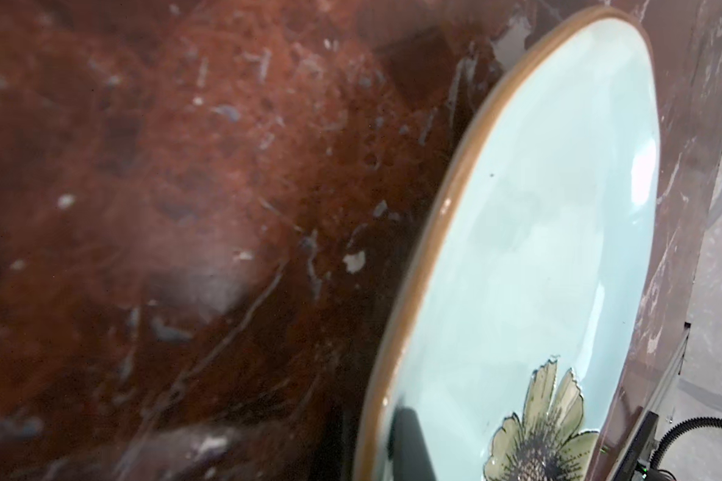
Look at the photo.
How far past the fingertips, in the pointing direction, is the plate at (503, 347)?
about 0.041 m
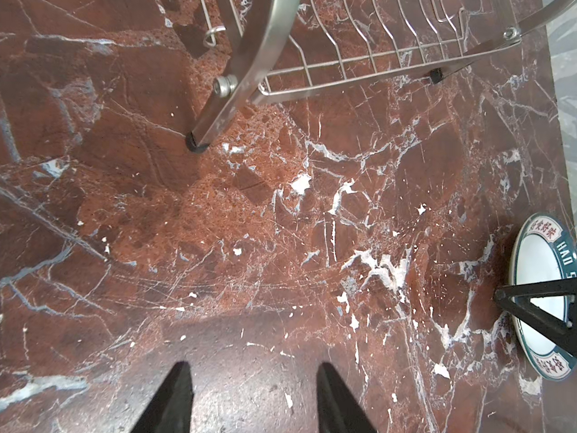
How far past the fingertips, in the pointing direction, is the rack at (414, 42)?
about 0.327 m
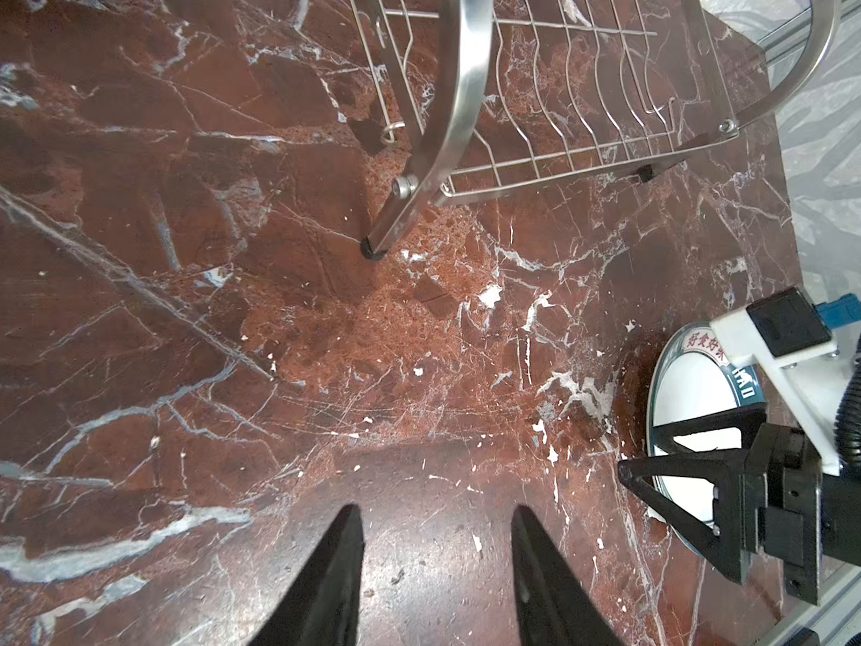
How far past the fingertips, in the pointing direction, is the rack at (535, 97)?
about 0.302 m
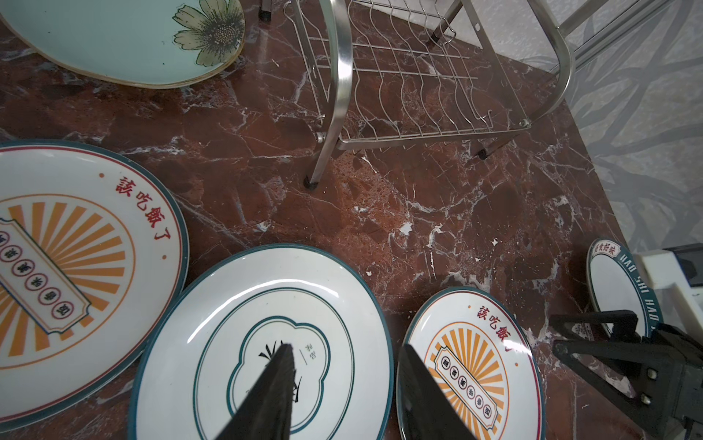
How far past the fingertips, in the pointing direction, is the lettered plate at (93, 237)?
about 0.108 m
